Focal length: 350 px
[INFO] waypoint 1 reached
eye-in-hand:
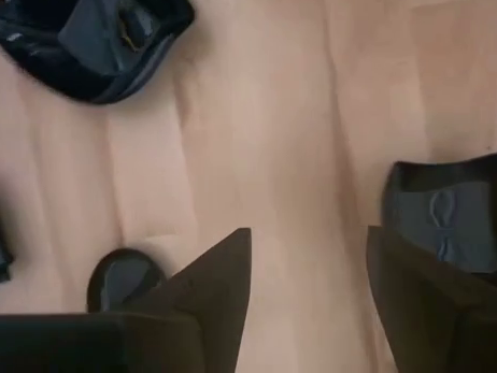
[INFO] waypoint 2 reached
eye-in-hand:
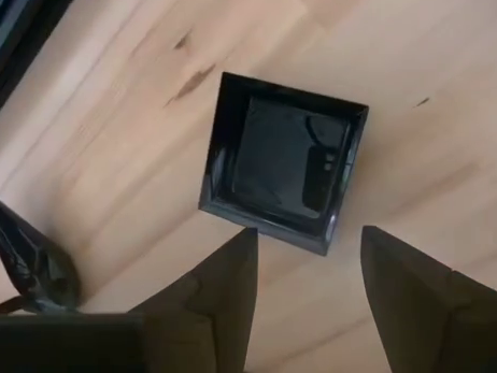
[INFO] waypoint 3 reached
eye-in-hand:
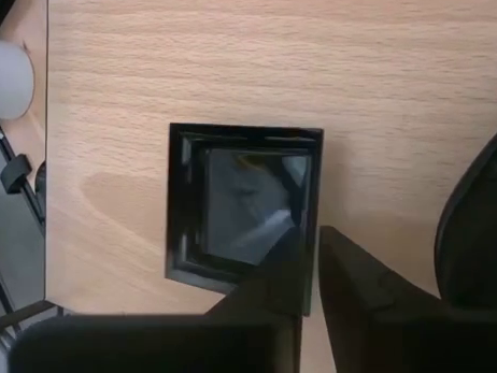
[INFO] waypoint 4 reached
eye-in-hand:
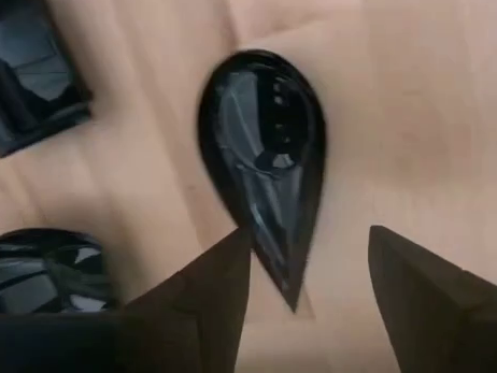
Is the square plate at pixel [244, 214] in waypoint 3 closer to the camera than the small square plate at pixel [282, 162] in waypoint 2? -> Yes.
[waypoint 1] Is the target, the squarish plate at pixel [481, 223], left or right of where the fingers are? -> Right.
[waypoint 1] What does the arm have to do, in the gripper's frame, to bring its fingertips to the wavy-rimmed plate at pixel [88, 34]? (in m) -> Left by 0.11 metres, up by 0.06 metres, forward by 0.10 metres.
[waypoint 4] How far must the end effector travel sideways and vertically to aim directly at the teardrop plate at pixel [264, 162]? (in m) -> Left by 0.02 metres, up by 0.02 metres.
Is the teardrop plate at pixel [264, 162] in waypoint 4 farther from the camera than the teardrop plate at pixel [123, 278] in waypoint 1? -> No.
